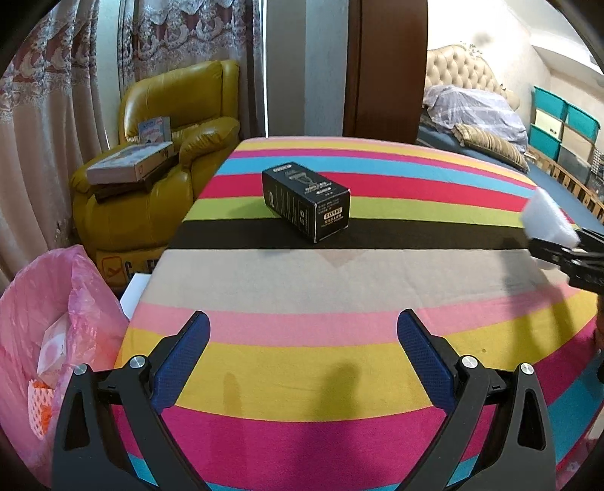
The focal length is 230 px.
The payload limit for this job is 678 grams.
1. Estimate the camera's range to the spot at pixel (367,64). Say it as you would aloud.
Twenty inches
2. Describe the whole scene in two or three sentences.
A striped, multicolored table surface fills most of the view, with a black carton on it and gripper fingers in the foreground. Behind it are a mustard-colored armchair with boxes on it, patterned curtains, and a bed with a tufted headboard. A pink plastic bag sits at the left, and part of another black gripper holds something white at the right.
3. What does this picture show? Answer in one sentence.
A gripper with two dark fingers is held over a table with a colorful striped surface, where a small black carton is lying.
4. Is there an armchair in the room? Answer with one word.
Yes
5. Estimate the distance from the camera to the box near (306,200). Say it as you would aloud.
Seven inches
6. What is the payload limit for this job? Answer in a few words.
678 grams
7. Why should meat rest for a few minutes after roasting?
Resting helps the meat keep more of its juices when it is cut.
